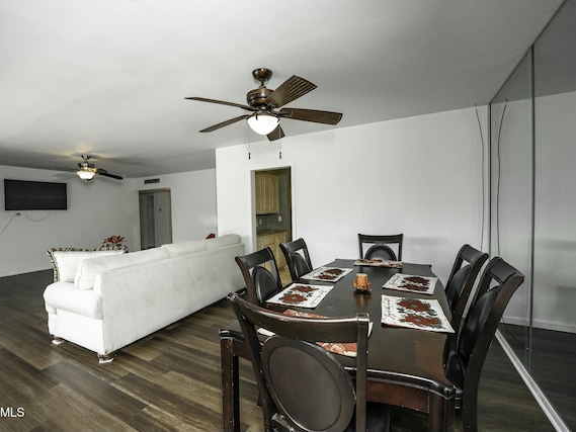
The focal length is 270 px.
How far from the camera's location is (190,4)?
4.67 ft

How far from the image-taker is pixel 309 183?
4060mm

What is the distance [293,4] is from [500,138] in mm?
2585

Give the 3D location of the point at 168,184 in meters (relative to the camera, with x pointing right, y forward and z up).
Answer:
(-3.46, 7.47, 0.91)

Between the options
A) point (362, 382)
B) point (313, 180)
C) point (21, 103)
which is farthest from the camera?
point (313, 180)

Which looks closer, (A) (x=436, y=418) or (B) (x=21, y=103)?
(A) (x=436, y=418)

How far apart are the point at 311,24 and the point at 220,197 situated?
3564 mm

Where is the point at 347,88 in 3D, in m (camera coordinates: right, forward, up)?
(0.56, 2.59, 1.23)

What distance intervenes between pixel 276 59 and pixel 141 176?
7.26 m

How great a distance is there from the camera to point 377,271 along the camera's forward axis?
2353 mm

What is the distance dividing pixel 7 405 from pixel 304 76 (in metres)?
3.30

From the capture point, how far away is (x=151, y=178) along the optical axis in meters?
7.77

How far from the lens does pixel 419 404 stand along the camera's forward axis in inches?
36.0

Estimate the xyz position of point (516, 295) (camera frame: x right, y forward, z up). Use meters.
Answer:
(1.99, 2.43, -0.70)

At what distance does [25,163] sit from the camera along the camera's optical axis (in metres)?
5.32

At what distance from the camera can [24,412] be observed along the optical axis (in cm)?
168

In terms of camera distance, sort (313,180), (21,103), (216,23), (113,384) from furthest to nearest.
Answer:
(313,180) > (21,103) > (113,384) > (216,23)

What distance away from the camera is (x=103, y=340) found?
7.37 feet

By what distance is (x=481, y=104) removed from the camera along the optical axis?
3.15 meters

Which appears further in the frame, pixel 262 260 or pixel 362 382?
pixel 262 260

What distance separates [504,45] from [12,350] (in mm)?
4942

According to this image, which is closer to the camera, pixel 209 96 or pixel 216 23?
pixel 216 23

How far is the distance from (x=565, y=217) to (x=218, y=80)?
2719mm
